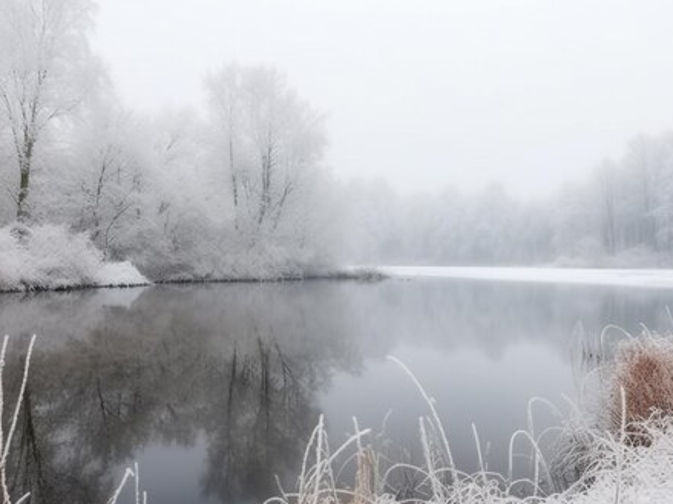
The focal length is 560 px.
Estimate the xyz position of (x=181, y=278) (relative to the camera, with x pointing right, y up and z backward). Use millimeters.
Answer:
(-8091, -1359, -28932)

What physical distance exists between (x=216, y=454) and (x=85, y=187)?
74.4 feet

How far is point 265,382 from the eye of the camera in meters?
7.15

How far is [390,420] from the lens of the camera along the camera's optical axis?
5735mm

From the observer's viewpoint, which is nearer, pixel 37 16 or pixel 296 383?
pixel 296 383

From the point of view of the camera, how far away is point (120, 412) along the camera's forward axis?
5.66 meters

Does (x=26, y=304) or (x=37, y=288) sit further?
(x=37, y=288)

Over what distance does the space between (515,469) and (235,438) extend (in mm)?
2431

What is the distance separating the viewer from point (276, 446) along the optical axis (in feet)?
16.3

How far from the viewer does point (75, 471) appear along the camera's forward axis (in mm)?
4141

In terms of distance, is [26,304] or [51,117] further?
[51,117]

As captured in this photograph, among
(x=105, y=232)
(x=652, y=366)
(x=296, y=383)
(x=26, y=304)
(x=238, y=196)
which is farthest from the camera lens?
(x=238, y=196)

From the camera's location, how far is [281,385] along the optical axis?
7016 mm

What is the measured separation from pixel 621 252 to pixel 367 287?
32.4 meters

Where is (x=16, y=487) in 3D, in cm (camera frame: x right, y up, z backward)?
(-218, -160, -375)

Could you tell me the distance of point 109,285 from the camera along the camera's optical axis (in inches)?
863

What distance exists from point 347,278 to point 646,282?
52.8 feet

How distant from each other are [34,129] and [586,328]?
20341 mm

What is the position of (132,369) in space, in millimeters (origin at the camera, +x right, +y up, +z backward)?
(-2743, -1585, -7451)

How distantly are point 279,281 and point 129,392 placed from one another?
84.5 ft

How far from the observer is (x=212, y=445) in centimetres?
493

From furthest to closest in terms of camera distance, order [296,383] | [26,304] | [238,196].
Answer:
[238,196]
[26,304]
[296,383]

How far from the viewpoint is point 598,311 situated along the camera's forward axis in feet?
49.2
